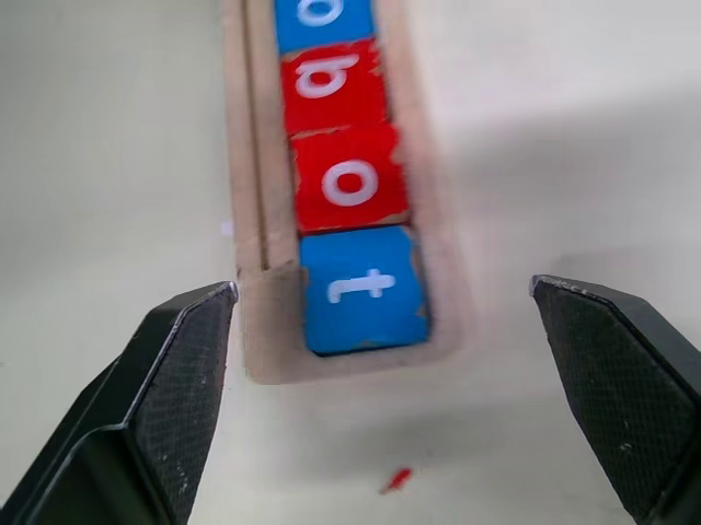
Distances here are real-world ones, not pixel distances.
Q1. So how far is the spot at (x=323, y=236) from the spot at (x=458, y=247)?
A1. 3.8 cm

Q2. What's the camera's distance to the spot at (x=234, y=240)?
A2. 12.8 cm

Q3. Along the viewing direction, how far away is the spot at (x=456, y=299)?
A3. 11.6 cm

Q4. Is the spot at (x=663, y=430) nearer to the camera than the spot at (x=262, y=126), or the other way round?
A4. The spot at (x=663, y=430)

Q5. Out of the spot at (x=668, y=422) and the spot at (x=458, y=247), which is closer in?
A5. The spot at (x=668, y=422)

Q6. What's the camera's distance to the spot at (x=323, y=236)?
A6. 12.0 cm

